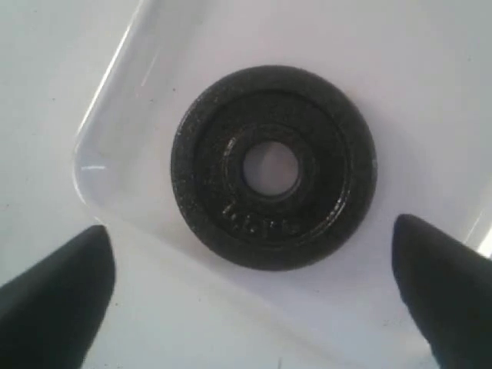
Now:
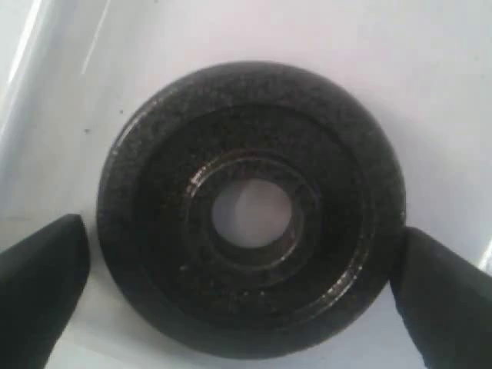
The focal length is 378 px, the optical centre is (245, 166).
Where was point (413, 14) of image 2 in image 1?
[347, 79]
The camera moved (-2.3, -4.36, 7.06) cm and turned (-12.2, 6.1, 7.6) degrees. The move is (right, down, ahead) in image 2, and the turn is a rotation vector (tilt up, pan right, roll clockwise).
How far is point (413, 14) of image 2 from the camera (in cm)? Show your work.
Match in image 1: (347, 79)
Lens distortion: small
Corrected for the turn = (347, 79) rotated by (12.2, -6.1, -7.6) degrees = (293, -20)
Parallax in x = 293 - 413 = -120 px
Pixels from centre = 293 - 245 = 48 px
Depth = (focal length * move right - pixels from centre * move ahead) / parallax = (378 * (-2.3) - 48 * 7.06) / (-120) = (-869.4 - 338.88) / (-120) = -1208.28 / (-120) = 10.1 cm
